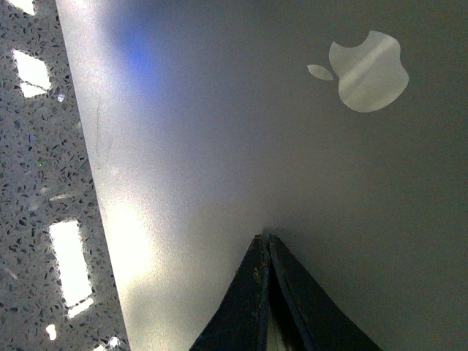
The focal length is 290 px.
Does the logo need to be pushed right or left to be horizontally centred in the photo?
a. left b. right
a
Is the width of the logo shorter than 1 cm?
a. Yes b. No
b
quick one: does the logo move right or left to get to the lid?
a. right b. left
b
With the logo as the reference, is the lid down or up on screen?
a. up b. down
b
